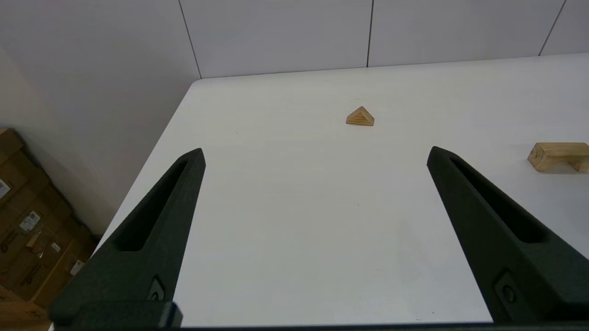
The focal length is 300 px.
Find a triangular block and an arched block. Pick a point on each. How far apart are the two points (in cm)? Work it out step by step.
Triangular block: pixel (360, 116), depth ~ 51.5 cm
Arched block: pixel (559, 156), depth ~ 38.6 cm
Difference in the image plane ~ 24.6 cm
Depth difference = 51.5 - 38.6 = 12.9 cm
Total distance = sqrt(difference in the image plane**2 + depth difference**2) = sqrt(24.6**2 + 12.9**2) = 27.8 cm
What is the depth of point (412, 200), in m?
0.382
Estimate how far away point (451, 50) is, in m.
0.684
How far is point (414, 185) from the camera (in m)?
0.402
